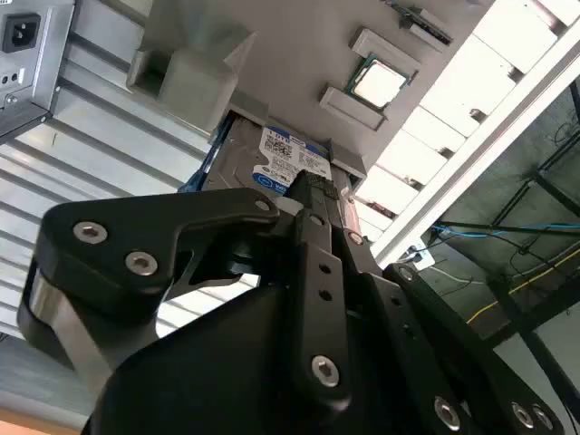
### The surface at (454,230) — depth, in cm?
About 132.7 cm

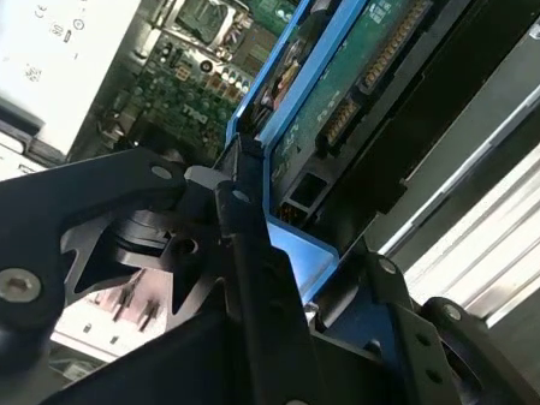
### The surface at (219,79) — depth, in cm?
About 44.2 cm

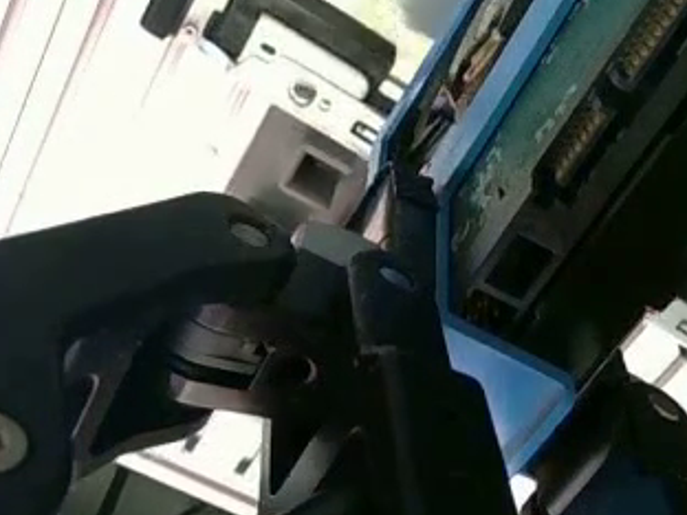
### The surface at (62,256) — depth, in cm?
About 9.3 cm

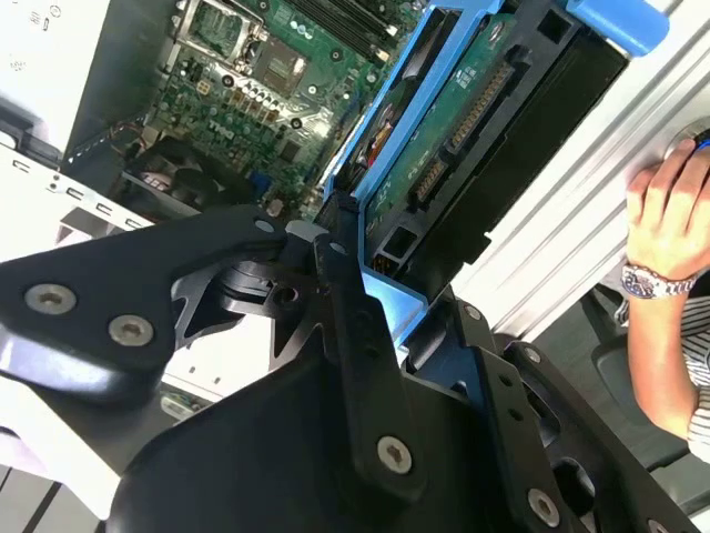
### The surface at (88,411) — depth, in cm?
About 6.2 cm

